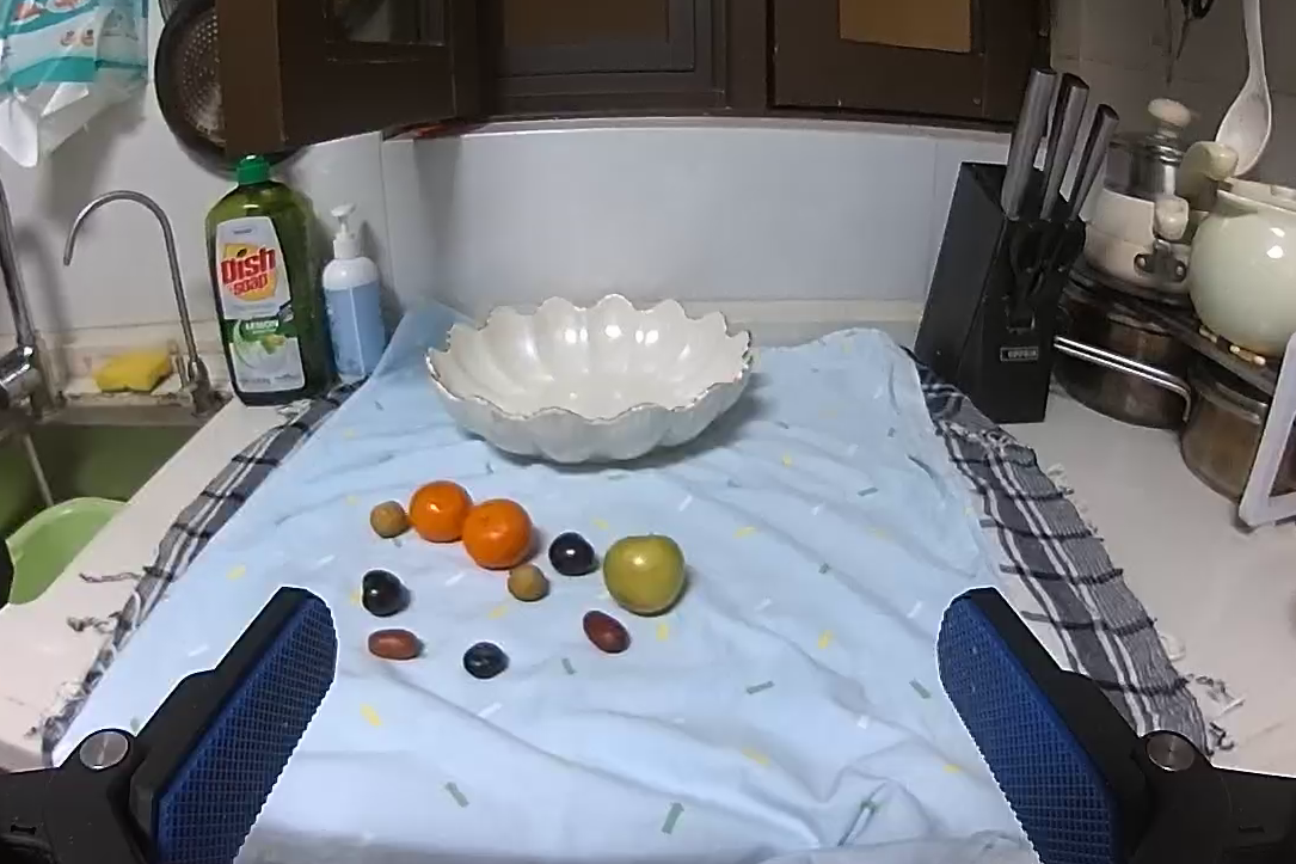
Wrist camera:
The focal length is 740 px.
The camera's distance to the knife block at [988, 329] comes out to 61.5 centimetres.
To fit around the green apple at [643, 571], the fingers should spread 4.7 centimetres.
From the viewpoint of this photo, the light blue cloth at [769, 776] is 29.5 centimetres away.
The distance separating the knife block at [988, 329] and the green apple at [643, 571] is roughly 40.8 centimetres.
